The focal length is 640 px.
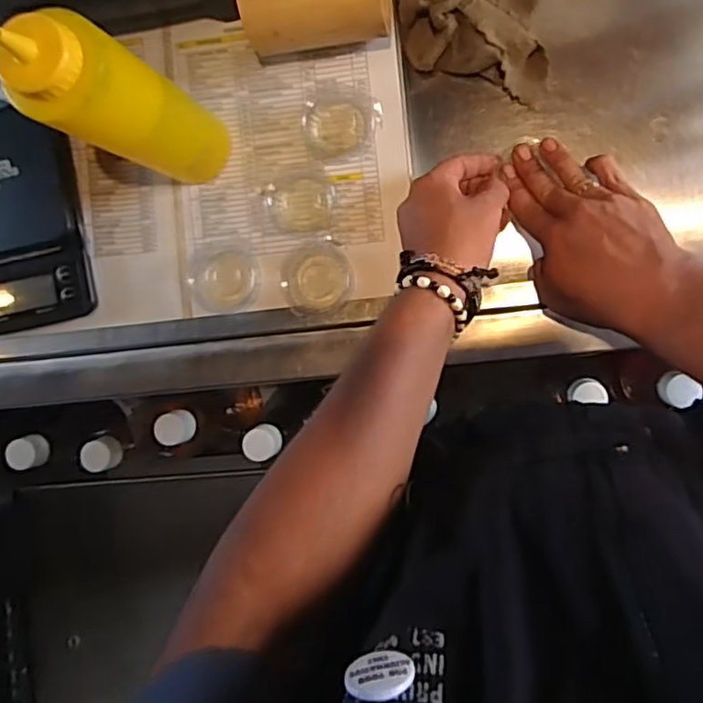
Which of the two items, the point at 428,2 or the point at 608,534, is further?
the point at 428,2

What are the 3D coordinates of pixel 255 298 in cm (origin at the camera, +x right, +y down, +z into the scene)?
(-7.8, -4.5, 53.8)

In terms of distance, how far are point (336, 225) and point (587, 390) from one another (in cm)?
25.2

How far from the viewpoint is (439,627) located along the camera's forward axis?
0.846 feet

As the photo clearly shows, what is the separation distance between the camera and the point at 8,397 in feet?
1.93

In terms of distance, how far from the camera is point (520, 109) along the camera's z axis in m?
0.51

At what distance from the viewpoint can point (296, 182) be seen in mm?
517

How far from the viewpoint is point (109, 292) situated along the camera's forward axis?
22.34 inches

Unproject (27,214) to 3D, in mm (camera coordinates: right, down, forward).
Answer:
(-289, -126, 599)

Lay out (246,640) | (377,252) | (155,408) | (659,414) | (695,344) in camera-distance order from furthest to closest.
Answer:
1. (155,408)
2. (377,252)
3. (659,414)
4. (695,344)
5. (246,640)

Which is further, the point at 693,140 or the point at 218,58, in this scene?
the point at 218,58

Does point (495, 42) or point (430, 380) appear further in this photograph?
point (495, 42)

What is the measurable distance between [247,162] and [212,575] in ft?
1.11

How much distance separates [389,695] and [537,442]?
0.596 ft

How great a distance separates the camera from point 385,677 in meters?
0.23

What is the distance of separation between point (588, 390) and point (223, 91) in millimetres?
401

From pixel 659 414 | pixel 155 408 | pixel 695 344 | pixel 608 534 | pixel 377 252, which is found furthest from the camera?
pixel 155 408

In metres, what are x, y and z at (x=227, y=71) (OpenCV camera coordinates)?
(-0.104, -0.239, 0.537)

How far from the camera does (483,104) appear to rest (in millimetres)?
514

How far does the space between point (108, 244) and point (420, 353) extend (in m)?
0.32

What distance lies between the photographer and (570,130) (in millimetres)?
501

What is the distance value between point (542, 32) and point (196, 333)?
49.9 cm

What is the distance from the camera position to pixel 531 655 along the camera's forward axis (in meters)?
0.24
